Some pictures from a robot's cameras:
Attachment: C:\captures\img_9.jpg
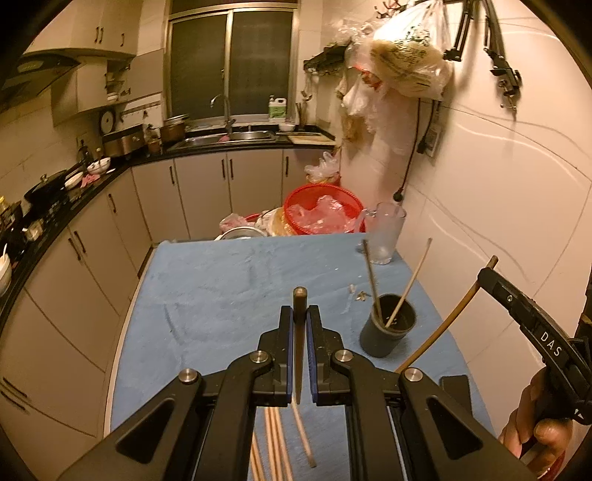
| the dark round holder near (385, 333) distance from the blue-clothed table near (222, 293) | 34.0 cm |
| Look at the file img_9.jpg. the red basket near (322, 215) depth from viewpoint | 82.7 cm |
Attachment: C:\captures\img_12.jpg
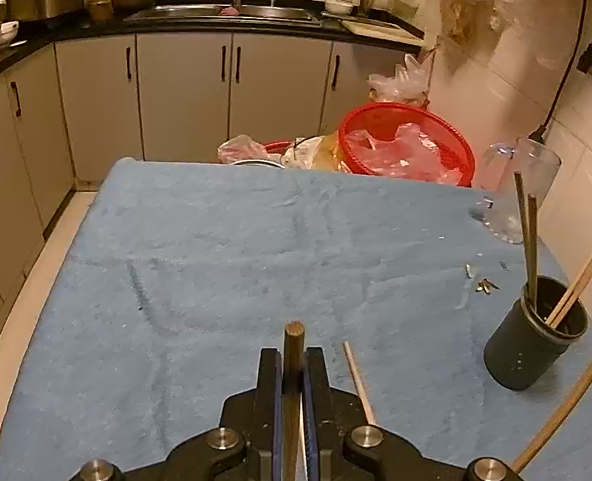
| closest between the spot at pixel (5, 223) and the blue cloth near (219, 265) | the blue cloth near (219, 265) |
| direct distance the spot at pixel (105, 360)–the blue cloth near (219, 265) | 16.9 cm |
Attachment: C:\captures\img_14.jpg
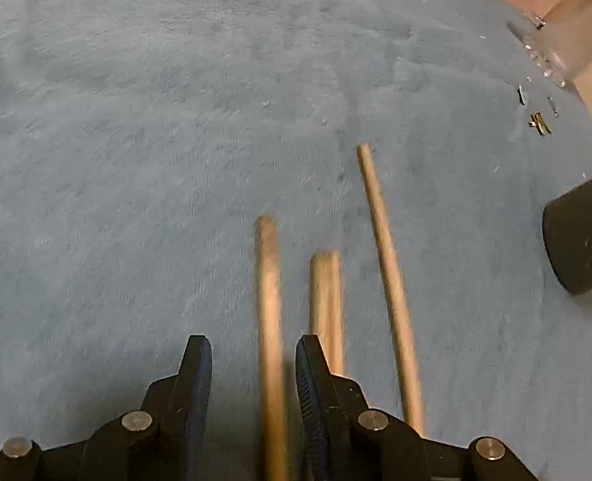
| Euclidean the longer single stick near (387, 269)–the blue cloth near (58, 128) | 15.7 cm |
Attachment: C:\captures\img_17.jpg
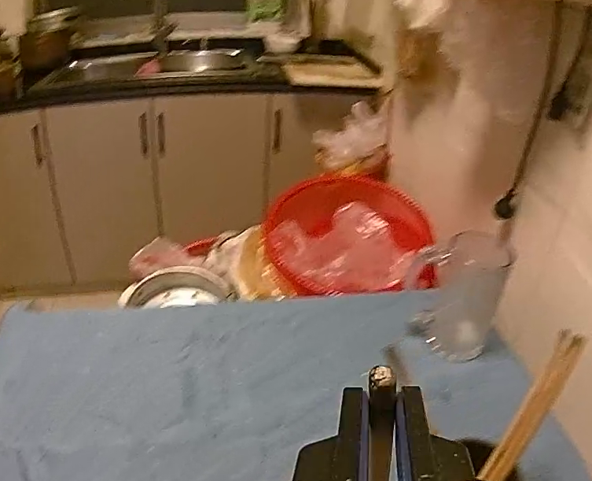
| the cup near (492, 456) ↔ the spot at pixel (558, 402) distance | 36.9 cm |
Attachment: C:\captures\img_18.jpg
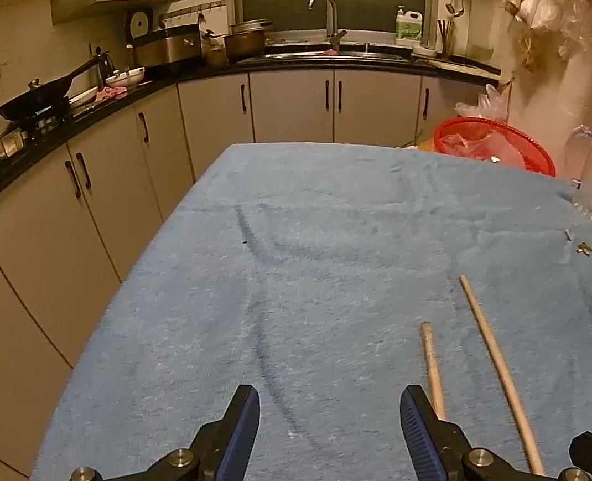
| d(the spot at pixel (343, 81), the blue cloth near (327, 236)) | 121.3 cm |
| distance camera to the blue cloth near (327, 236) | 34.0 cm |
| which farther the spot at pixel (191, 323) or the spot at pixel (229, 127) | the spot at pixel (229, 127) |
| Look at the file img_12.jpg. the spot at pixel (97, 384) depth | 30.9 cm |
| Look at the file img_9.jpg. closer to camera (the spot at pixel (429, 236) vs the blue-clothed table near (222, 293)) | the blue-clothed table near (222, 293) |
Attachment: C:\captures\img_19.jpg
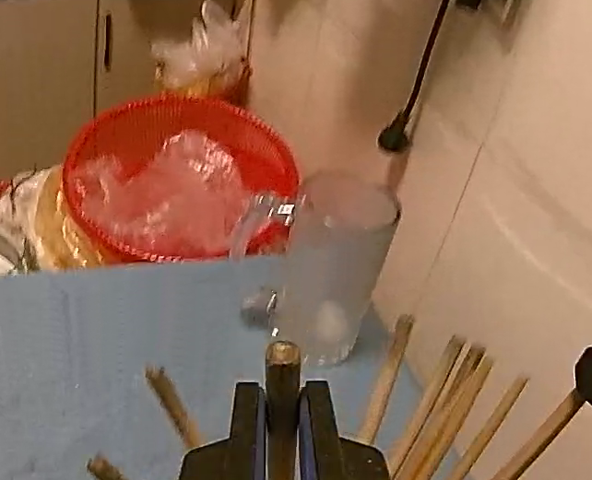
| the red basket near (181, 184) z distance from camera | 72.0 cm |
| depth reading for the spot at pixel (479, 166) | 55.5 cm |
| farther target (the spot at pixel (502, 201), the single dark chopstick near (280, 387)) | the spot at pixel (502, 201) |
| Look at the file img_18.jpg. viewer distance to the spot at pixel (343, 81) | 133.2 cm |
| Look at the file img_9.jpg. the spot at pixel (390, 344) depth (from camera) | 34.2 cm |
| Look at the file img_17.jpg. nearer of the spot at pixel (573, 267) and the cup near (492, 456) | the cup near (492, 456) |
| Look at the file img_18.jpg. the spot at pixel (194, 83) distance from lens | 141.8 cm |
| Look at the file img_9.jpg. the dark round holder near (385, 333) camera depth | 31.9 cm |
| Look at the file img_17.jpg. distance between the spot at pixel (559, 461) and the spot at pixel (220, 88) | 130.3 cm |
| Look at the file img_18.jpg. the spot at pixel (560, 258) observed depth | 30.4 cm |
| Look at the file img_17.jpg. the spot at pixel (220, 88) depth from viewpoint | 140.1 cm |
